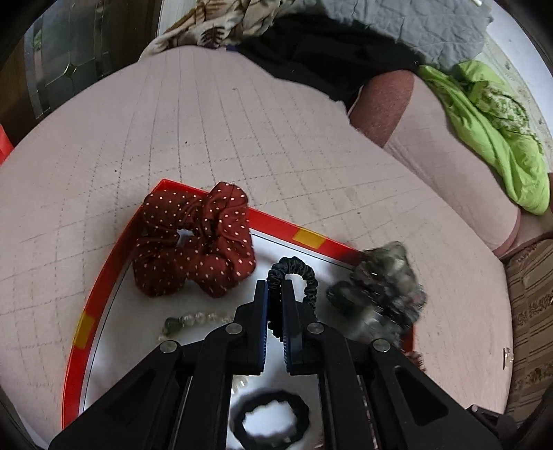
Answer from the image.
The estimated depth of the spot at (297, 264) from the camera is 12.7 cm.
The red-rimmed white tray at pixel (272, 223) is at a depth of 17.5 cm.
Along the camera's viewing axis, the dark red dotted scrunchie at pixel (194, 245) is 13.4 cm out.
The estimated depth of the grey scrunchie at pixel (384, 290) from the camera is 15.2 cm.
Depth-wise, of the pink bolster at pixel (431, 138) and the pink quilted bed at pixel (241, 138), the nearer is the pink quilted bed.
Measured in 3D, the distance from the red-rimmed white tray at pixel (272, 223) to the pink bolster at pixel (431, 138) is 48.1 cm.
